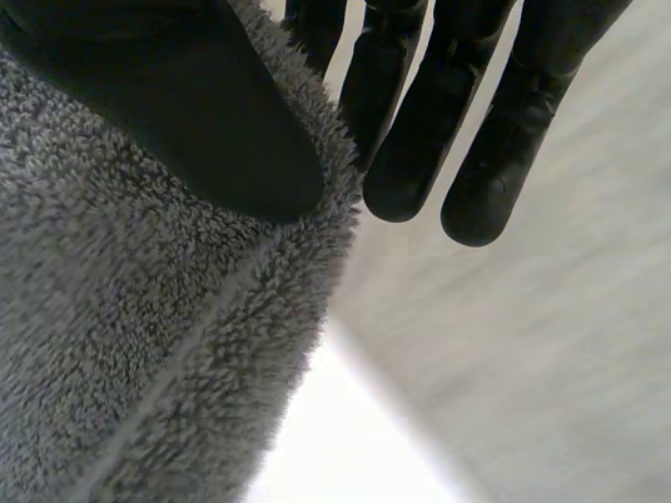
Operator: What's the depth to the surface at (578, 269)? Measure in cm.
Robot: About 51.0 cm.
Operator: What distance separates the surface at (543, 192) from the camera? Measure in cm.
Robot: I'd say 52.6 cm.
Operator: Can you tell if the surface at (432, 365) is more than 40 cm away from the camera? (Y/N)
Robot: Y
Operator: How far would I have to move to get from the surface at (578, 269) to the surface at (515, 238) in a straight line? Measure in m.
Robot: 0.070 m or so.
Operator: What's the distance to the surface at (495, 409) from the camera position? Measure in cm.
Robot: The depth is 54.6 cm.
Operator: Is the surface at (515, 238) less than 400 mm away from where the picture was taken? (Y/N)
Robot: N
